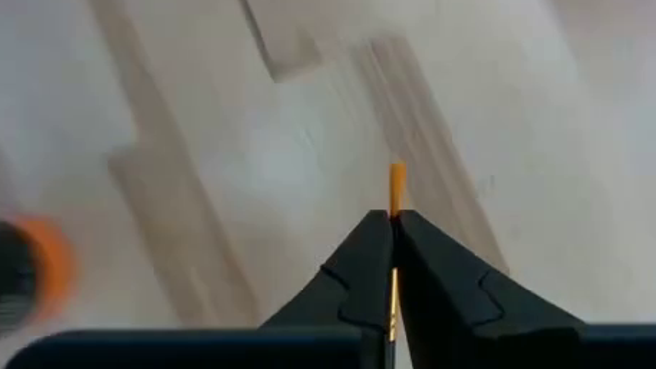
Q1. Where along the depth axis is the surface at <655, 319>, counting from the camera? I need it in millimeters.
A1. around 136mm

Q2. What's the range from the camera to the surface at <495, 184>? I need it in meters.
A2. around 0.139m

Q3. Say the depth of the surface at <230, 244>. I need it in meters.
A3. around 0.146m

